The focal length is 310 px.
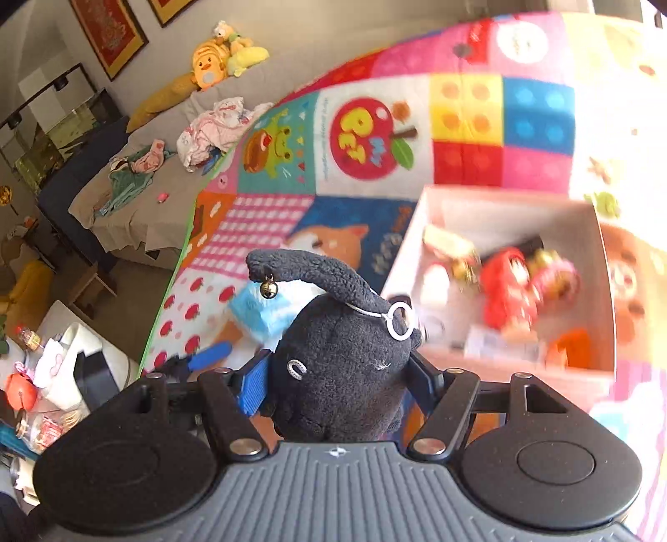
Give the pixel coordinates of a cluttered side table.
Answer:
(53, 375)

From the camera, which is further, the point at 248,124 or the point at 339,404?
the point at 248,124

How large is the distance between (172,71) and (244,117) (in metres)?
0.969

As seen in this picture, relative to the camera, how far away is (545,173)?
0.326m

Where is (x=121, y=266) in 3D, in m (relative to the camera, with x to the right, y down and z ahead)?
(-1.600, -0.113, 1.901)

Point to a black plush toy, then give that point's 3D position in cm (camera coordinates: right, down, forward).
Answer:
(341, 358), at (0.2, 2.8, 11.2)

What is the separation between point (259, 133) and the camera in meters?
0.558

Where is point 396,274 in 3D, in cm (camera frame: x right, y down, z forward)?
(5.3, -0.6, 27.5)

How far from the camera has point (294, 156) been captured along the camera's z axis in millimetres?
518

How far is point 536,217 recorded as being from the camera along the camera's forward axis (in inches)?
11.29

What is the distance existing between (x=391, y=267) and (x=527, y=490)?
1.104 ft

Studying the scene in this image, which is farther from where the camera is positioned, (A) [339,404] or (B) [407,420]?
(B) [407,420]

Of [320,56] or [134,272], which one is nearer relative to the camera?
[320,56]

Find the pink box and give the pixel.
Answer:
(601, 291)

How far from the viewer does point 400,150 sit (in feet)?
1.378

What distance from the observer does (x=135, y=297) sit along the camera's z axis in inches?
61.27

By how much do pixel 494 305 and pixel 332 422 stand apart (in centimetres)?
20.2

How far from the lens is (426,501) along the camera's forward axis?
0.042 metres

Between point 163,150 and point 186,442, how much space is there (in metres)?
2.013

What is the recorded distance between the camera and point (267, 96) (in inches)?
43.47
